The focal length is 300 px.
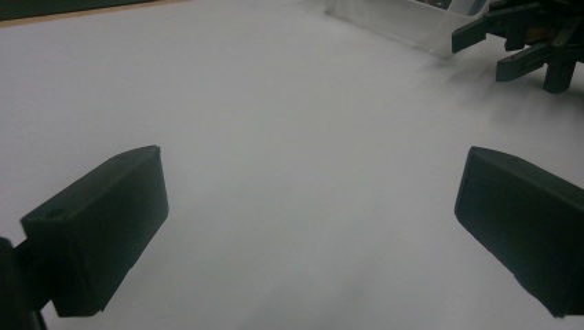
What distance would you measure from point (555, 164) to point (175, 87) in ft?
1.067

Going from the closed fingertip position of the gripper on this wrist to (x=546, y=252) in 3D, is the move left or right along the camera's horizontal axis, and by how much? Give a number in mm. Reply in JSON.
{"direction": "right", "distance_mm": 50}

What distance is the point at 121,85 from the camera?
248mm

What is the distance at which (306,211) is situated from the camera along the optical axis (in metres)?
0.175

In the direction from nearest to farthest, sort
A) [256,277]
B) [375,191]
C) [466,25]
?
[256,277] → [375,191] → [466,25]

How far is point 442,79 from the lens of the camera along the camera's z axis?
1.133 ft

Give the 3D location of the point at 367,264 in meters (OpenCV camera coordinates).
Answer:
(0.039, 0.051, 0.154)

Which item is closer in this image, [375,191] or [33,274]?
[33,274]

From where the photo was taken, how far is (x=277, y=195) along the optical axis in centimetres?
18.1

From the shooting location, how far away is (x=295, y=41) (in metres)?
0.372

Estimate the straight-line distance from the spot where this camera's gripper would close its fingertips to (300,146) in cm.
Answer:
11.2

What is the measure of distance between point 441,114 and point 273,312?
0.794 feet

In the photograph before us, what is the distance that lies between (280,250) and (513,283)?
12.4 cm

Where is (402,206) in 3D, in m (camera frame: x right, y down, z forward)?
(0.070, 0.026, 0.188)

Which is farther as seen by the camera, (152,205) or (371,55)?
(371,55)

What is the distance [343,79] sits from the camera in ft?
1.022

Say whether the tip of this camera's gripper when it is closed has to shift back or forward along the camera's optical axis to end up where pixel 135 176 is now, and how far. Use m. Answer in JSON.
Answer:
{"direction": "back", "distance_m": 0.035}

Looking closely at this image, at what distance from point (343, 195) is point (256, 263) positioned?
71 millimetres

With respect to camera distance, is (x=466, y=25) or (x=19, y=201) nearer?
(x=19, y=201)

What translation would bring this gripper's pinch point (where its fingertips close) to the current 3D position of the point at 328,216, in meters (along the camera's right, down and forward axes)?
(0.016, 0.035, 0.067)

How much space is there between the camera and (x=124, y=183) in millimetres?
68

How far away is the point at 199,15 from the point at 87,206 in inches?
15.88

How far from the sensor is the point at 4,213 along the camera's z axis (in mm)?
148

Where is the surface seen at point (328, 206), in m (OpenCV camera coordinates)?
(0.022, 0.025, 0.180)

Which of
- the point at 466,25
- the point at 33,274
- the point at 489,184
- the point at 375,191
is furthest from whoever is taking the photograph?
the point at 466,25

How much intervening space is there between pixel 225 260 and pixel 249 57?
0.788 ft

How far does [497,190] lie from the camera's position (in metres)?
0.074
